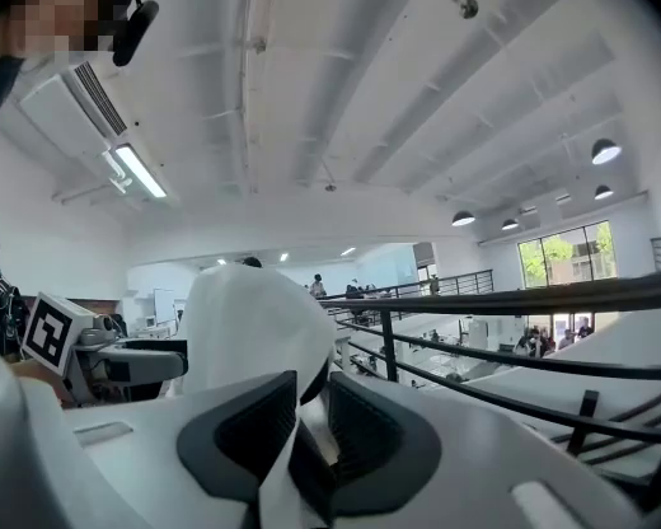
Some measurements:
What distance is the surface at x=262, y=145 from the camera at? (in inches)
Approx. 108.3 in
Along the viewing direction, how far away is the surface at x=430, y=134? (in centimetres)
Approx. 309.2 cm
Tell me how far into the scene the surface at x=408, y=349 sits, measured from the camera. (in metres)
Approx. 4.629 m
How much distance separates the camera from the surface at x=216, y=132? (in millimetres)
Approx. 2170 mm
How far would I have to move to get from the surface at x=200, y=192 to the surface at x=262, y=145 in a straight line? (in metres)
Approx. 1.635 m
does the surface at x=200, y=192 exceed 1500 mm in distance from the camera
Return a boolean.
True
